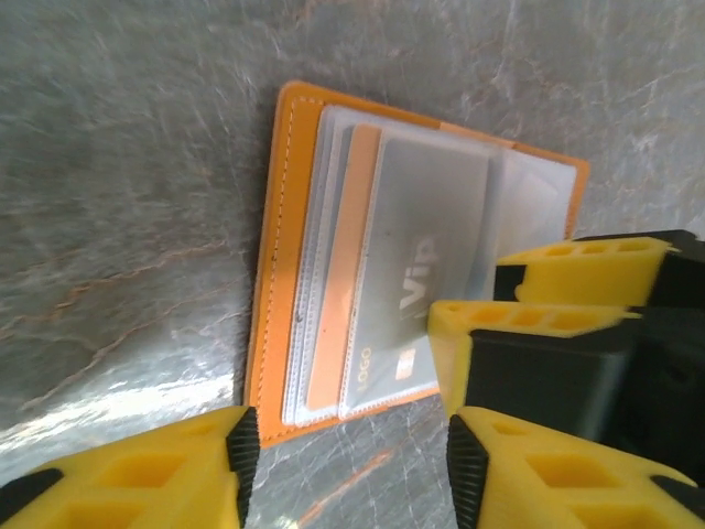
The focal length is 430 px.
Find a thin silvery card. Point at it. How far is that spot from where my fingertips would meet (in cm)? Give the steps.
Where the fingertips would meet: pixel (352, 426), depth ≈ 9.4 cm
Thin silvery card: pixel (424, 215), depth ≈ 14.1 cm
Forward = object depth - fingertip depth = 14.1 - 9.4 = 4.7 cm
Right of the fingertips ≈ 2.4 cm
Down from the fingertips ≈ -5.1 cm
Straight-line distance = sqrt(forward^2 + right^2 + down^2) = sqrt(4.7^2 + 2.4^2 + (-5.1)^2) = 7.3 cm
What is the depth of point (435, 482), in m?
0.202
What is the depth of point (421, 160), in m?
0.135
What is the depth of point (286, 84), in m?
0.112
